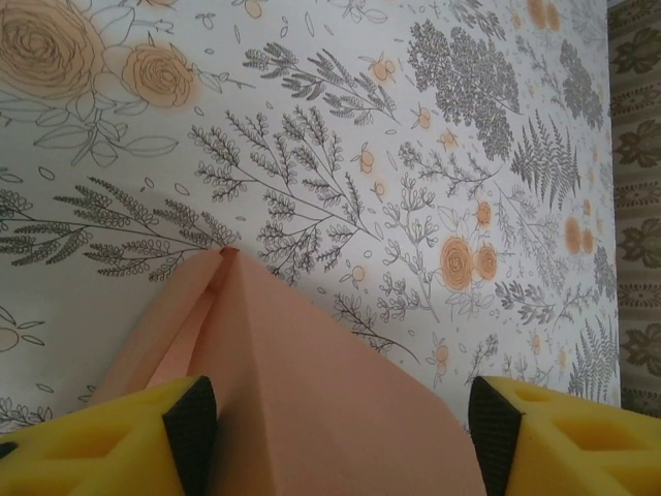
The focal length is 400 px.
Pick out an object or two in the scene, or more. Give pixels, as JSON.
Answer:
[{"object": "folded box panel", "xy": [311, 393]}]

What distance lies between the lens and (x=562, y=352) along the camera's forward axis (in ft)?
1.295

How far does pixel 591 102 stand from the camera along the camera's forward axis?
49.2 cm

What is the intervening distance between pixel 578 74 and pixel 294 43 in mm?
416

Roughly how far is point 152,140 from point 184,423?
0.127 m

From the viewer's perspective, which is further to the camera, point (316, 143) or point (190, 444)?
point (316, 143)

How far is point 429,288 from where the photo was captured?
27.1 centimetres

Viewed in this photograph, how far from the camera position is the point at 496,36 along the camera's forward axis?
0.353 metres

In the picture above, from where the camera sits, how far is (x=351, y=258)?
23.0 cm

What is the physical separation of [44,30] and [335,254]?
0.155 meters

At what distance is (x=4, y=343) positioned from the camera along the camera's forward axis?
0.132 meters

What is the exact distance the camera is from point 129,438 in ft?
0.217

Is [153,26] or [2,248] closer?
[2,248]

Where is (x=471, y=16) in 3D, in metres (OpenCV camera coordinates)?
(0.114, -0.192, 0.330)

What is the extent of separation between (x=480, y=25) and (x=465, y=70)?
0.182 feet

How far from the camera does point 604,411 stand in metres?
0.070

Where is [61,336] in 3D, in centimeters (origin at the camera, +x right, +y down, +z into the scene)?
(-9.7, 3.1, 14.2)

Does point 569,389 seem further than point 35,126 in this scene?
Yes
